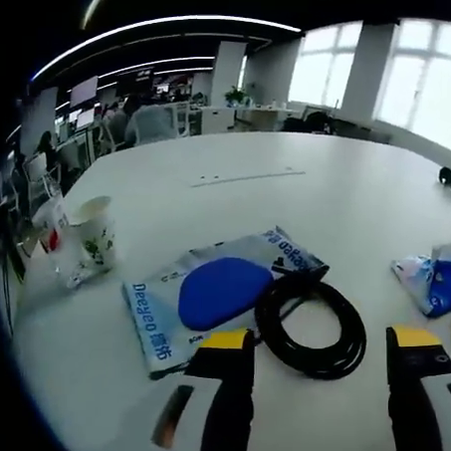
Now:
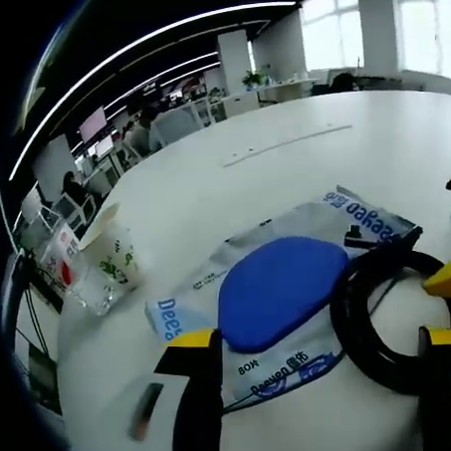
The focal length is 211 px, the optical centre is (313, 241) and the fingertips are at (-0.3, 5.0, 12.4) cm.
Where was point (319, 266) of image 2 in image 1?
[250, 281]
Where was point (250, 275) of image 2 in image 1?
[204, 278]
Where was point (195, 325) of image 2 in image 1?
[161, 306]
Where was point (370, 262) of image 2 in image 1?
[285, 284]
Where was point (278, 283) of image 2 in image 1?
[222, 287]
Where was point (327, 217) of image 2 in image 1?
[262, 248]
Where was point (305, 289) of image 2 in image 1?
[239, 294]
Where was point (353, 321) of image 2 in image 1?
[268, 318]
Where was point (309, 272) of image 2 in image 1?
[244, 283]
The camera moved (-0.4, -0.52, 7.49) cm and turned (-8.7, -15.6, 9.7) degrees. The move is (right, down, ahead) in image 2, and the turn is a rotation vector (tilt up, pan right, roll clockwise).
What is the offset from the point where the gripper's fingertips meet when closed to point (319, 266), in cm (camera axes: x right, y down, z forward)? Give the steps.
Match in image 1: (250, 281)
Lens distortion: too large to triangulate
Depth ≈ 15.7 cm
Right of the camera = (x − centre x) × depth ÷ focal length = (319 − 313) × 15.7 ÷ 211 = 0.4 cm
Down from the camera = (y − centre y) × depth ÷ focal length = (266 − 241) × 15.7 ÷ 211 = 1.9 cm
Offset = (right, down, depth) − fingertips = (0.4, 1.9, 15.7) − (-0.3, 5.0, 12.4) = (0.7, -3.1, 3.3) cm
Would the fingertips close on that exact spot? no
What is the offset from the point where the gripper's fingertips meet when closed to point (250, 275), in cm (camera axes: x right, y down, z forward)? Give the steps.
Match in image 1: (204, 278)
Lens distortion: too large to triangulate
Depth ≈ 15.7 cm
Right of the camera ≈ -4.9 cm
Down from the camera ≈ 2.6 cm
Offset = (right, down, depth) − fingertips = (-4.9, 2.6, 15.7) − (-0.3, 5.0, 12.4) = (-4.6, -2.4, 3.3) cm
Would the fingertips close on that exact spot? no
